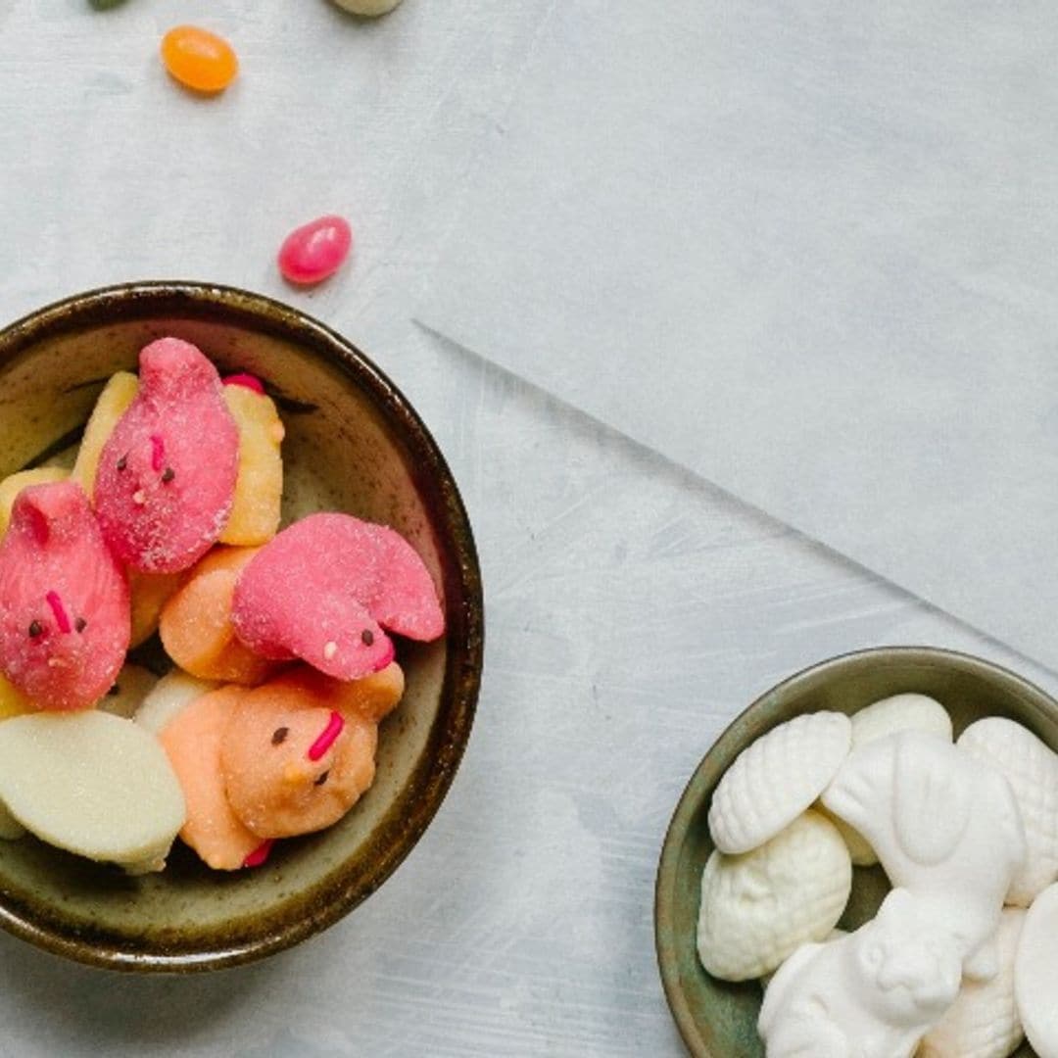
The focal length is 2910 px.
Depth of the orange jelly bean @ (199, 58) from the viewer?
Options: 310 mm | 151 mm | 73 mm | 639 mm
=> 639 mm
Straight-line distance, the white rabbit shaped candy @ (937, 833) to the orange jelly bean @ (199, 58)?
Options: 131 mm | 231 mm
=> 231 mm
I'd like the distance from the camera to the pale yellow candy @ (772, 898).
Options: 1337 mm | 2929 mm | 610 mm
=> 610 mm
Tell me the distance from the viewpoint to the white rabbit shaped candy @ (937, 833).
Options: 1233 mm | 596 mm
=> 596 mm
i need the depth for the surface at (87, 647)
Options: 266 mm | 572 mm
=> 572 mm
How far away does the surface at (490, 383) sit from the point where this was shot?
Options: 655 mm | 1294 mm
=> 655 mm
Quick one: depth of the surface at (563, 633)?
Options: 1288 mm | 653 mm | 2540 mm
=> 653 mm
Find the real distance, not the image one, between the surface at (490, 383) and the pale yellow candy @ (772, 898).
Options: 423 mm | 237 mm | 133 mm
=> 133 mm
